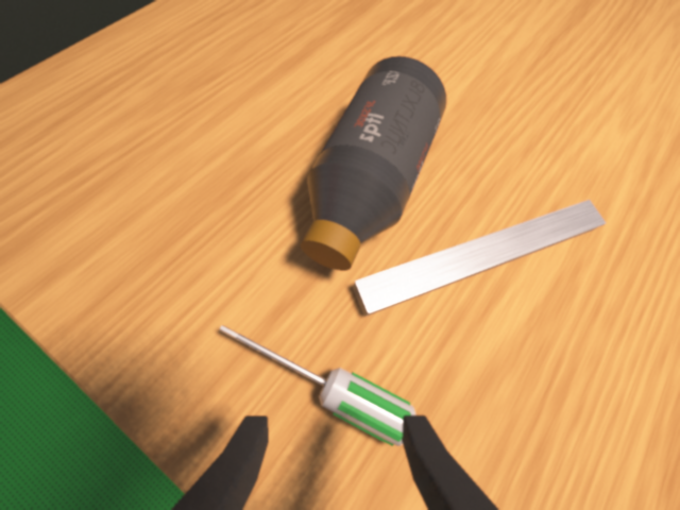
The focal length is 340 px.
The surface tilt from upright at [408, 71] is 87 degrees.
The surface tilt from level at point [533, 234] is 0 degrees.
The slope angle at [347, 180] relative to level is 34 degrees.
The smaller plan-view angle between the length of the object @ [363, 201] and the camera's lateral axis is 67 degrees.
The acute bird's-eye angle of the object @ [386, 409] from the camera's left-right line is 26 degrees.
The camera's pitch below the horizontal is 68 degrees.
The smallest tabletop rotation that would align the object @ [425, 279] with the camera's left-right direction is 21 degrees.
